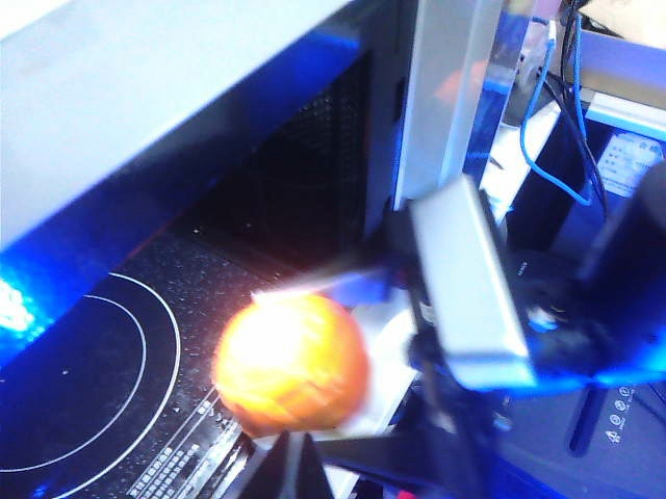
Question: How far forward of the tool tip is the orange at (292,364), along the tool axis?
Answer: About 8.7 centimetres.

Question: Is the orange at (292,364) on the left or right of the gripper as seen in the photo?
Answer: Left.

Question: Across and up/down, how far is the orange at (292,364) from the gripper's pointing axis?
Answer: Left by 1.2 centimetres, down by 6.0 centimetres.

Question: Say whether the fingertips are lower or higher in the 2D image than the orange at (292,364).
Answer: Lower.

